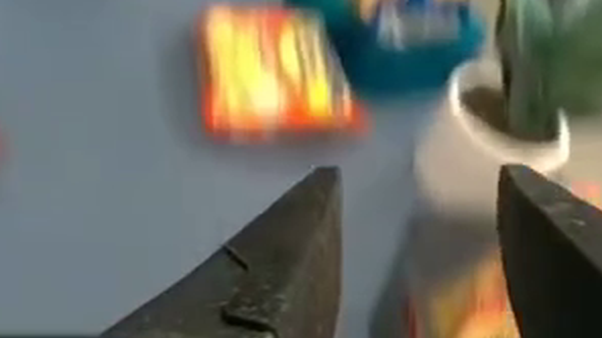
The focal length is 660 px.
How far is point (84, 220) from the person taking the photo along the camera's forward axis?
39.9 cm

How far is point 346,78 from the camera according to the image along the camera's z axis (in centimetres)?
56.6

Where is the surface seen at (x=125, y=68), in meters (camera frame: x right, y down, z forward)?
(-0.128, -0.075, 0.499)

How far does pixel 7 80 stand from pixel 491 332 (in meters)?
0.344

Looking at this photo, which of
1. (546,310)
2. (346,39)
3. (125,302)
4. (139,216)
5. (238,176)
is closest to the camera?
(546,310)

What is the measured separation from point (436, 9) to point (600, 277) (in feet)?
1.604

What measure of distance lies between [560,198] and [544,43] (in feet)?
1.141

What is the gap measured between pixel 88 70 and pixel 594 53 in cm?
34.5

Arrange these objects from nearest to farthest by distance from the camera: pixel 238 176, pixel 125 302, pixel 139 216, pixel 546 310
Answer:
pixel 546 310 → pixel 125 302 → pixel 139 216 → pixel 238 176

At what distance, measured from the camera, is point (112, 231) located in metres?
0.400

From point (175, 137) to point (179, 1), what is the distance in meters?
0.170

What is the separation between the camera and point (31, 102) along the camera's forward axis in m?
0.449

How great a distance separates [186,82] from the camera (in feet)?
1.666

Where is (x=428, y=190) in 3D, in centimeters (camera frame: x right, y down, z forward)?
(9.7, 1.6, 50.1)

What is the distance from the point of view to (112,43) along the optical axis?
51.2 centimetres

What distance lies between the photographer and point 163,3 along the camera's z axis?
57.0 centimetres

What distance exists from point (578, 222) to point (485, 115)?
409 millimetres

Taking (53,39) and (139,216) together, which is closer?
(139,216)

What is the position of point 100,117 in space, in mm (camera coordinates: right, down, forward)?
(-132, -36, 458)

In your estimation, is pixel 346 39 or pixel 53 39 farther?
pixel 346 39

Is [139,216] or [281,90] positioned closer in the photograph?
[139,216]

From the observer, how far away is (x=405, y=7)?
0.527 metres

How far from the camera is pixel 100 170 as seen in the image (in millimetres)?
428
